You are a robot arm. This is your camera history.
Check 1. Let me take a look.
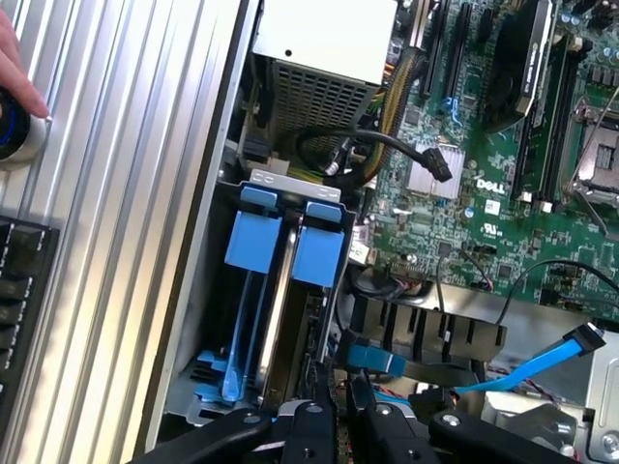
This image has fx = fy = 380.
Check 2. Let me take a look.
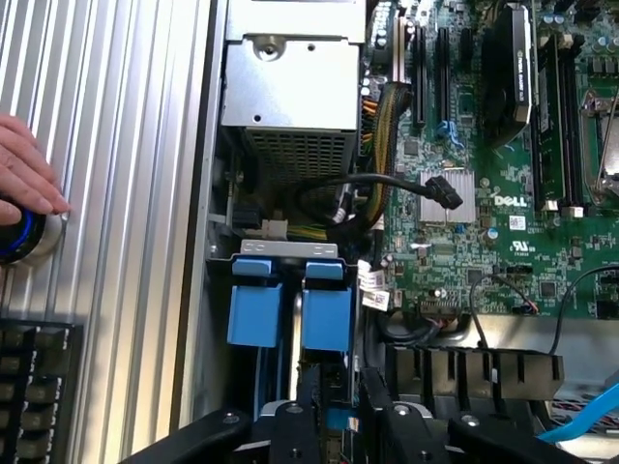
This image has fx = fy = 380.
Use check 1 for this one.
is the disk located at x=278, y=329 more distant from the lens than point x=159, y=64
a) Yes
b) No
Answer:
b) No
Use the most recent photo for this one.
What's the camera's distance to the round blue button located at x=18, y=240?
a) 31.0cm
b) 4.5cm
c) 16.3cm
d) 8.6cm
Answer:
a) 31.0cm
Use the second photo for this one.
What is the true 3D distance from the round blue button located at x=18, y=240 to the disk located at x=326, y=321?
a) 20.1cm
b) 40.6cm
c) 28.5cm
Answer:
c) 28.5cm
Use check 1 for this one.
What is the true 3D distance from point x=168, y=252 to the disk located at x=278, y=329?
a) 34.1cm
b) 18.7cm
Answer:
b) 18.7cm
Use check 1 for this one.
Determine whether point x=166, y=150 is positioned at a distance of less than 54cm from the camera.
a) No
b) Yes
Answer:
b) Yes
